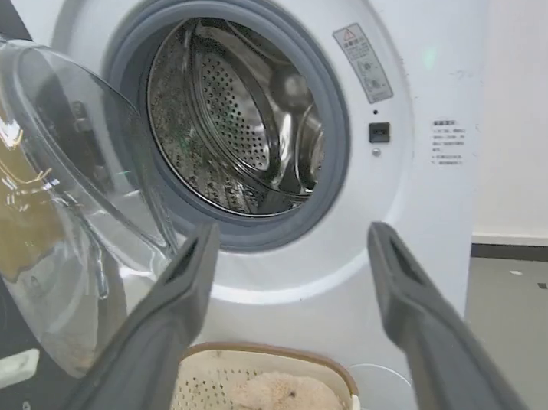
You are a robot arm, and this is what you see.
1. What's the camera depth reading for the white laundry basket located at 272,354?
58.3 cm
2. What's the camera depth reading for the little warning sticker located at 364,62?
38.3 cm
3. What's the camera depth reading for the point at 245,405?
53.5 cm
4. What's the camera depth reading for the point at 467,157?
37.0 cm
